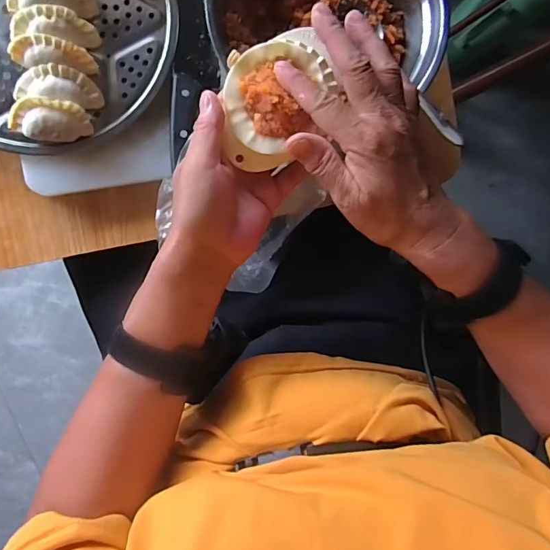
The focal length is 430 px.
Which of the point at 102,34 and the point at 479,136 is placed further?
the point at 479,136

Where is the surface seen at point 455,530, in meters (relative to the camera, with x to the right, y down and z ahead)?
(0.093, 0.132, 0.236)

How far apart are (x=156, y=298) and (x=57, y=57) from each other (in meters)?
0.260

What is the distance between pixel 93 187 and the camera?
0.438m

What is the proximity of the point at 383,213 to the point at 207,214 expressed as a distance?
0.381 feet

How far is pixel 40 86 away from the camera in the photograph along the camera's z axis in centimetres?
38.7

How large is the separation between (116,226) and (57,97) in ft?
0.445

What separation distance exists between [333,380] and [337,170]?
6.53 inches

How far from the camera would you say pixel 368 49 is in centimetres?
29.2

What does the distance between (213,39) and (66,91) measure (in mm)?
146

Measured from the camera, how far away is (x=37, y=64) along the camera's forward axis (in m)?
0.381

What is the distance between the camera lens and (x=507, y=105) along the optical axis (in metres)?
1.126

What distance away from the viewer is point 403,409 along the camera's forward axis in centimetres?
33.1

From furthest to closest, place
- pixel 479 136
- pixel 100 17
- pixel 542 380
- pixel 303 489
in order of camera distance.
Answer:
pixel 479 136 > pixel 100 17 > pixel 542 380 > pixel 303 489

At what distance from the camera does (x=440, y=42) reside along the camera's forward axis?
1.363ft

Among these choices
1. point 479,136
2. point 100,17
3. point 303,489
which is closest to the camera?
point 303,489

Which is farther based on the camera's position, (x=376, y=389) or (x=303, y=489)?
(x=376, y=389)

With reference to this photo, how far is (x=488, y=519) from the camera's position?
0.238 metres

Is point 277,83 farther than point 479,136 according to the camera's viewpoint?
No

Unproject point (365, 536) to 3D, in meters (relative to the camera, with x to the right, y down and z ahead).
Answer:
(0.048, 0.141, 0.245)

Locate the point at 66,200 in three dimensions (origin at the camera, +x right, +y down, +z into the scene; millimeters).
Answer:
(-217, -77, 439)

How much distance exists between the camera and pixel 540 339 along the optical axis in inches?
12.33

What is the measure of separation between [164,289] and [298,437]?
0.146m
